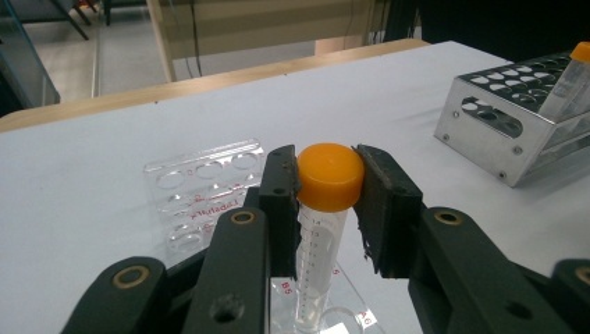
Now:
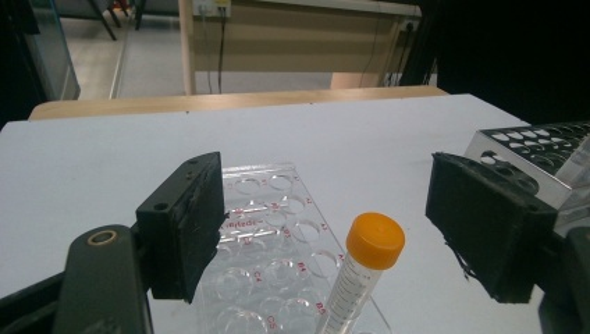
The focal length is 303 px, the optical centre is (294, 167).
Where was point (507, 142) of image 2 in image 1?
[487, 85]
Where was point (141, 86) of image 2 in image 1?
[122, 84]
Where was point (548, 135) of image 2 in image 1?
[531, 71]
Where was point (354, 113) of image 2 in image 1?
[331, 78]
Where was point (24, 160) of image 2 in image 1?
out of view
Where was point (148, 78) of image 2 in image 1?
[127, 74]
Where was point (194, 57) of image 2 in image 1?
[168, 45]
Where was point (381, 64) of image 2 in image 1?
[363, 24]
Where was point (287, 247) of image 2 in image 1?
hidden
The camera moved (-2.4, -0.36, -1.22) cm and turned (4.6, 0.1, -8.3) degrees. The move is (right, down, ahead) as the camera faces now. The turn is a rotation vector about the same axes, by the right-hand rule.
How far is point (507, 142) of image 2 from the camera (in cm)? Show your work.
In image 1: (487, 85)
Lens distortion: small
Corrected for the turn = (487, 85) rotated by (-4.6, -0.1, 8.3) degrees = (491, 139)
Disparity in x = 491 - 507 = -16 px
Pixels from centre = 491 - 294 = 197 px
Depth = (focal length × move right - pixels from centre × move ahead) / disparity = (303 × (-2.4) - 197 × (-1.22)) / (-16) = (-727.2 - (-240.34)) / (-16) = -486.86 / (-16) = 30.4 cm
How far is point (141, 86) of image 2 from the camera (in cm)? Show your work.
In image 1: (122, 84)
Lens distortion: small
Corrected for the turn = (122, 84) rotated by (-4.6, -0.1, 8.3) degrees = (137, 86)
Disparity in x = 137 - 141 = -4 px, too small to triangulate
Estimated depth ≈ 210.6 cm
